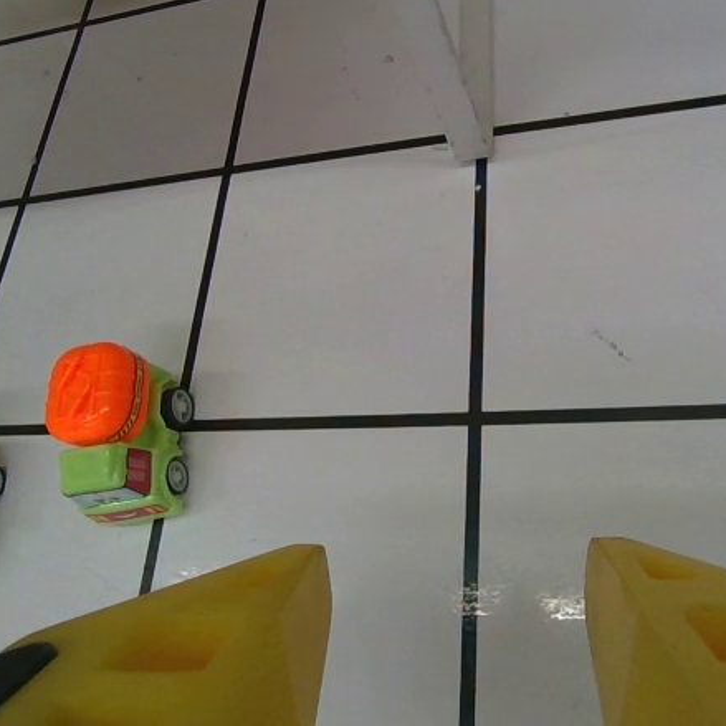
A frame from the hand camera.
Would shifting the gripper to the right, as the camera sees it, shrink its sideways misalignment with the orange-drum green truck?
no
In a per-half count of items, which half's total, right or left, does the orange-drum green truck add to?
left
